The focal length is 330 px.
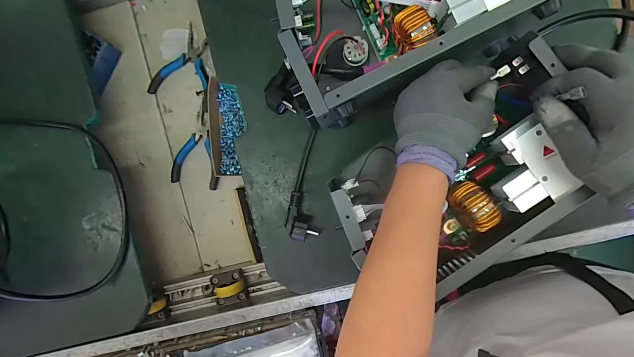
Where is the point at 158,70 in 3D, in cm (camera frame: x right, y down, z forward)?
(-28.8, -19.6, 59.8)

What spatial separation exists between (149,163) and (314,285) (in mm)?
373

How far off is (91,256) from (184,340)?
0.664 ft

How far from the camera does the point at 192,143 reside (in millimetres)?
584

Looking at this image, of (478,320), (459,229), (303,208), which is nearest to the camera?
(478,320)

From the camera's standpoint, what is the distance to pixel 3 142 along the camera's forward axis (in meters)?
0.53

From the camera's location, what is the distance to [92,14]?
0.57 m

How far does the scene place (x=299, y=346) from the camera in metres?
0.50

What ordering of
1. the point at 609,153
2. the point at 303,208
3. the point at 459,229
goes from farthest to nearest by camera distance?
the point at 303,208
the point at 459,229
the point at 609,153

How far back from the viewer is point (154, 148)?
1.960ft

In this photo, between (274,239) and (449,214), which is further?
(274,239)

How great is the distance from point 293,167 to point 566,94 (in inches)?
13.21

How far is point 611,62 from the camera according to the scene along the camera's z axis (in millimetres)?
283

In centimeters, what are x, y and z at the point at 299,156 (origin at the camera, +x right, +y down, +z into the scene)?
(-2.6, -3.4, 49.6)

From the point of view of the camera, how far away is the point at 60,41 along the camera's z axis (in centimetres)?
52.0

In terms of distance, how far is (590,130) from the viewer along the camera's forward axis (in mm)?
284

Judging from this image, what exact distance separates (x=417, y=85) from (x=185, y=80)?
43.2 cm

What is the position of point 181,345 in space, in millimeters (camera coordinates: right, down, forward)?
(-216, 266, 525)

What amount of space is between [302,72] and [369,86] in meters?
0.07

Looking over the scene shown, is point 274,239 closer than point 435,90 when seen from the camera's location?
No

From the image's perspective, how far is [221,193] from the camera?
23.34 inches

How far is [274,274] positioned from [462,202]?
298 mm

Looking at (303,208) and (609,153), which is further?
(303,208)
